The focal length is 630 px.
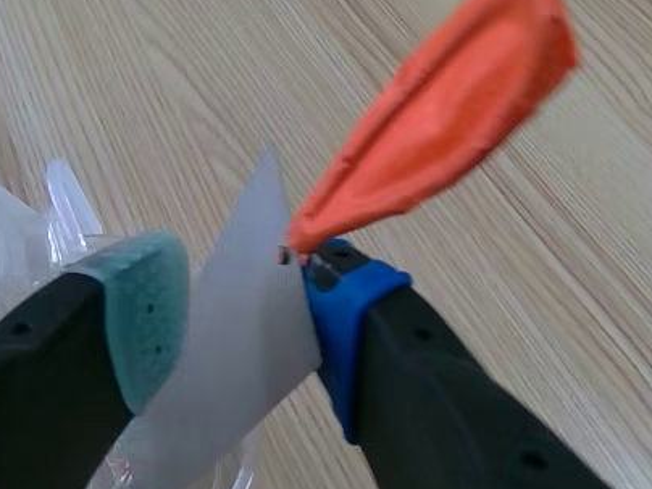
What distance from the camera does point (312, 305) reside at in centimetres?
11.1

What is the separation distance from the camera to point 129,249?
11.1cm

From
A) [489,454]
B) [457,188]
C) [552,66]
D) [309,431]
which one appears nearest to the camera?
[489,454]

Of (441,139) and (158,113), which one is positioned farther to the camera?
(158,113)

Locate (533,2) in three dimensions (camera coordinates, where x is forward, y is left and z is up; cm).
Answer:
(9.1, -3.0, 3.5)

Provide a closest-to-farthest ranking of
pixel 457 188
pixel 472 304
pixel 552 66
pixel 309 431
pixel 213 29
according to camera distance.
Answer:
pixel 552 66 < pixel 309 431 < pixel 472 304 < pixel 457 188 < pixel 213 29

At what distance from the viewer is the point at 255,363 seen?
0.392 ft

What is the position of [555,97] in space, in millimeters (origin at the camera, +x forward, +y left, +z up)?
(295, -106, 68)

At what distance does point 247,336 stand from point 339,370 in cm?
2.0

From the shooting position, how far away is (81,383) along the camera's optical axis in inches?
3.63

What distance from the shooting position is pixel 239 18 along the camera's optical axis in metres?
0.321

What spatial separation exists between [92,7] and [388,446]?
1.015 ft

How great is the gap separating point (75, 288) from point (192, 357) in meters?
0.035

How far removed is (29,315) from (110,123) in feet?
0.725

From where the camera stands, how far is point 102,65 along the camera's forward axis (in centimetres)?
30.8

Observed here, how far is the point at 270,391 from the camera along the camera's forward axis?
122mm

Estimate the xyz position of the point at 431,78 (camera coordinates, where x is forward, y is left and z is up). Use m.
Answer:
(0.110, -0.018, 0.029)

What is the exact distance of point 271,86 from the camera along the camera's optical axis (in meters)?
0.300

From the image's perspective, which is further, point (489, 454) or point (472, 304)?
point (472, 304)

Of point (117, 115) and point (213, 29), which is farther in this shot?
point (213, 29)

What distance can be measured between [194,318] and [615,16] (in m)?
0.289

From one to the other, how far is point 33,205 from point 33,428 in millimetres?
215

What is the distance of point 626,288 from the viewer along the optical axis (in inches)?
9.88
